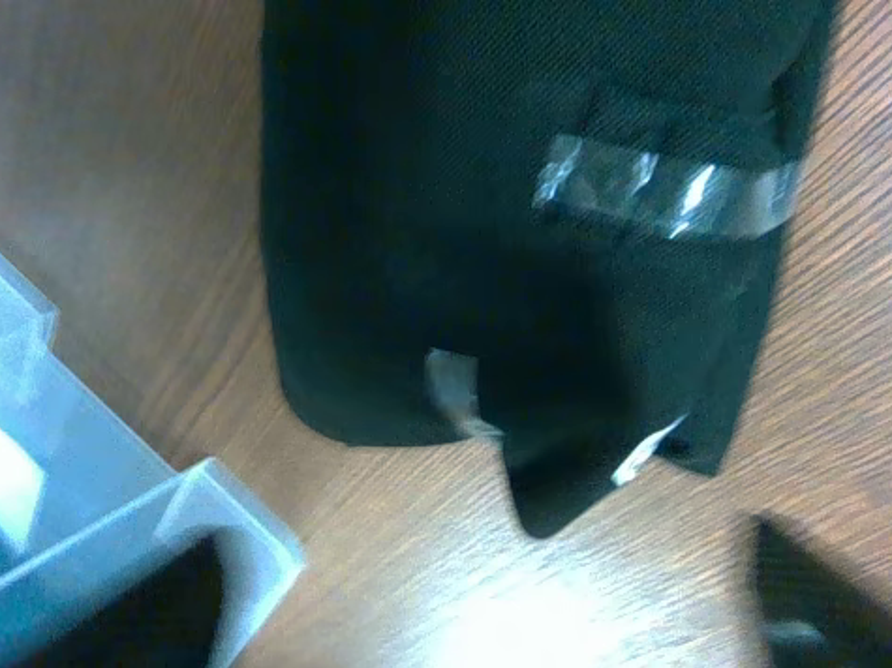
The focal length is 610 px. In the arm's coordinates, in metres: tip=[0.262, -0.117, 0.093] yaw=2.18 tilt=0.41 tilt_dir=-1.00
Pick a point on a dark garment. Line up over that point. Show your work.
Dark garment: pixel (436, 128)
Going straight down, the gripper lands at: (603, 324)
Offset right in the image ≈ -0.048 m
Offset up in the image ≈ 0.055 m
Image right, in the arm's axes = (cos(yaw), sin(yaw)) = (cos(2.18), sin(2.18)) = (-0.572, 0.820)
Image up, in the arm's axes = (-sin(yaw), cos(yaw)) = (-0.820, -0.572)
Move = offset right · image right + offset up · image up = -0.048 · (-0.572, 0.820) + 0.055 · (-0.820, -0.572) = (-0.018, -0.071) m
Target = tip + move = (0.262, -0.117) + (-0.018, -0.071) = (0.244, -0.188) m
Length of the move = √((-0.018)² + (-0.071)²) = 0.073 m
Lined up to begin with (within 0.02 m)? 0.073 ≥ 0.02, so no
